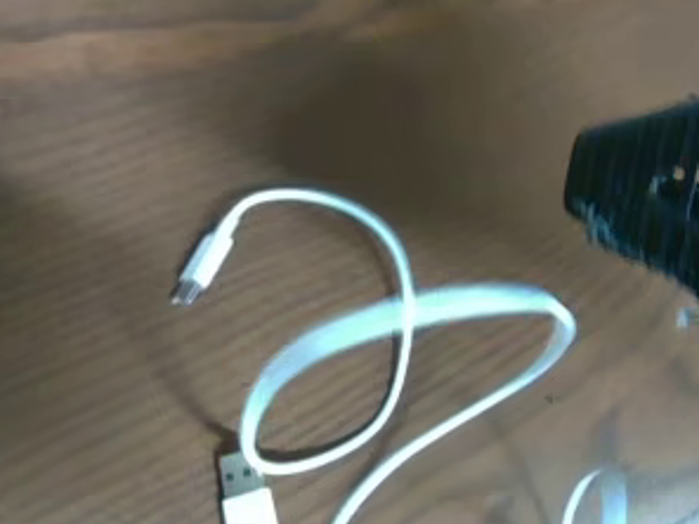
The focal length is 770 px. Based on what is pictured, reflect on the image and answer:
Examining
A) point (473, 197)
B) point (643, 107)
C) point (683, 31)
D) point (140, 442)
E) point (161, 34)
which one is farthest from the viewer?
point (683, 31)

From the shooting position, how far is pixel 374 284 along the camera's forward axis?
0.904 feet

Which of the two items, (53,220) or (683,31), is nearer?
(53,220)

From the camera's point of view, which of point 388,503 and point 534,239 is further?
point 534,239

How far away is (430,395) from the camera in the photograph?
272mm

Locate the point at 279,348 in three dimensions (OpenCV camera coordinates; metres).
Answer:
(-0.023, 0.028, 0.244)

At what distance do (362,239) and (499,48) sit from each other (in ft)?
0.465

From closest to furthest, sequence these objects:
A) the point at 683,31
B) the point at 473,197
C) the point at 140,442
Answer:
the point at 140,442 → the point at 473,197 → the point at 683,31

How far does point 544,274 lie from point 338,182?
0.104 metres

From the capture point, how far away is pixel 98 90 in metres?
0.240

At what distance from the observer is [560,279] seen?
13.20 inches

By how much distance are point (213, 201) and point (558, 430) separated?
16.1cm

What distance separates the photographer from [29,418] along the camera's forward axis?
0.633 feet

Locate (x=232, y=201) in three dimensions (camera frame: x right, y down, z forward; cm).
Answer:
(-3.9, -2.0, 25.4)

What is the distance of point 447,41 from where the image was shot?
0.348 m

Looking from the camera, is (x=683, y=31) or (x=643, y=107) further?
(x=683, y=31)

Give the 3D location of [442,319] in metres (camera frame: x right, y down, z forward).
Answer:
(0.034, 0.022, 0.288)

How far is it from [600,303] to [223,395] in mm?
191

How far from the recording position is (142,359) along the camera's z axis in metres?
0.217

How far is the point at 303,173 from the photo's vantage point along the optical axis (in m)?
0.275

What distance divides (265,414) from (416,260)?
91mm

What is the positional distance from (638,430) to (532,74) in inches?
6.73

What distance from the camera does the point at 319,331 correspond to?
0.254 m
